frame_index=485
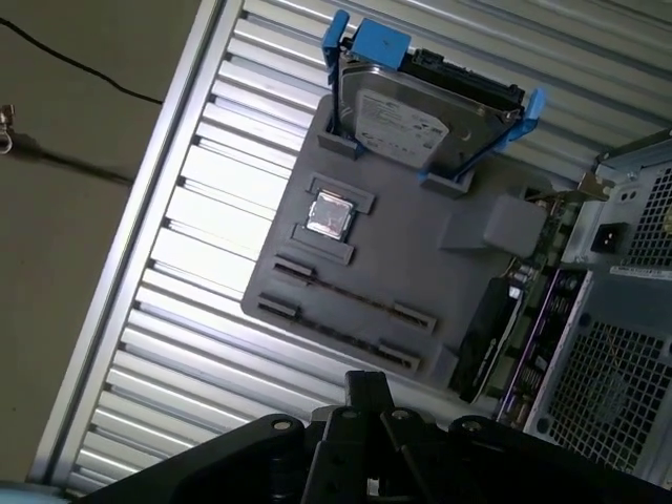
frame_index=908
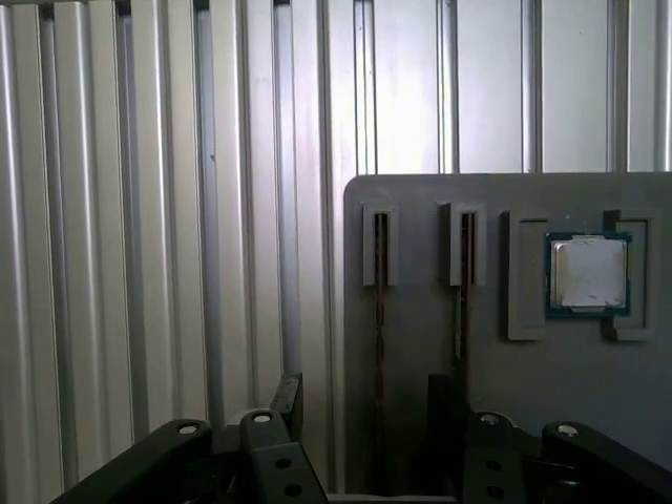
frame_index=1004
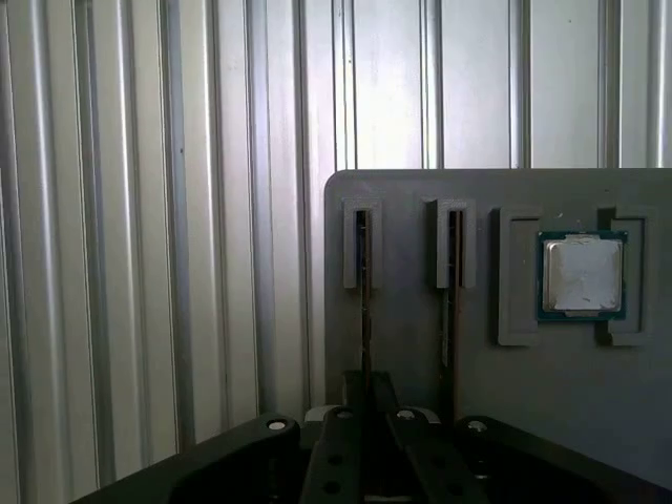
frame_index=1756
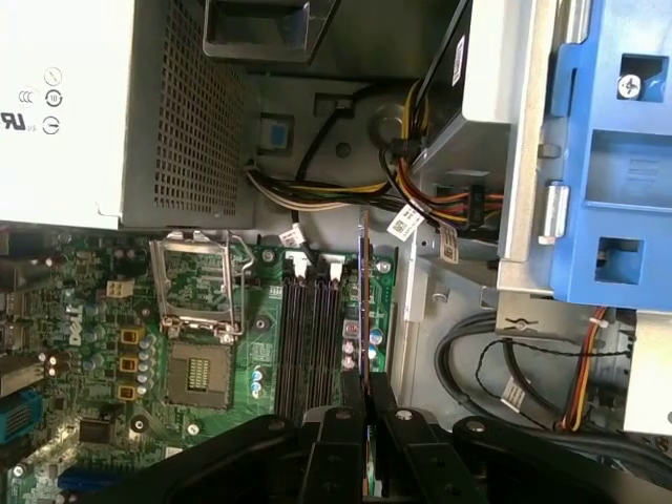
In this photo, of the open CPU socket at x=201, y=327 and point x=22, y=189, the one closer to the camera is point x=22, y=189.
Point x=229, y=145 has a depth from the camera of 20.8 cm.
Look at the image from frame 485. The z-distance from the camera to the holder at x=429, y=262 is 36.0 cm.
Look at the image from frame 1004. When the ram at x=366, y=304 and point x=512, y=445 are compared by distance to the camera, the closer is point x=512, y=445.
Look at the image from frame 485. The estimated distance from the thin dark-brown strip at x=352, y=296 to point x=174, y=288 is 15.9 cm.
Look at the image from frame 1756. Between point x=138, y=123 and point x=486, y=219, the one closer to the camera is point x=138, y=123.
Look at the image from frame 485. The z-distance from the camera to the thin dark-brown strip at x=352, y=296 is 35.8 cm.
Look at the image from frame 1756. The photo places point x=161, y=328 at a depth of 26.1 cm.
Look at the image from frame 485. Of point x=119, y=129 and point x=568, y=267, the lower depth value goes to point x=568, y=267.
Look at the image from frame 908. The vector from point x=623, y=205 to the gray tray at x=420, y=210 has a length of 9.2 cm.
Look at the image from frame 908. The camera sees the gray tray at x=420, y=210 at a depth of 19.2 cm.
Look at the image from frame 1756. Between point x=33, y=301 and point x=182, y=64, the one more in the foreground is point x=182, y=64.
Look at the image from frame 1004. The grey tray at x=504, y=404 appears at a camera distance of 18.2 cm.
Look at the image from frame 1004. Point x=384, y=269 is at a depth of 17.8 cm.
